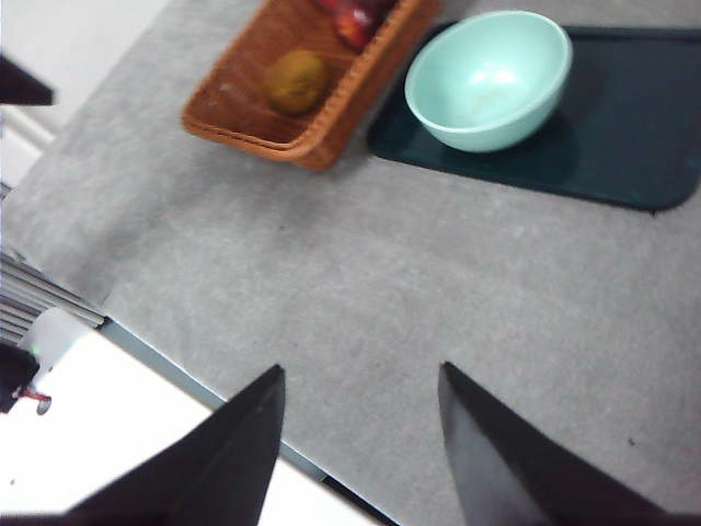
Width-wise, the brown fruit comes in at 6.9 cm.
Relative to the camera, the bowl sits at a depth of 42.5 cm.
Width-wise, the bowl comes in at 11.9 cm.
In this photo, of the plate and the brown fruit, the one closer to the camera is the plate.
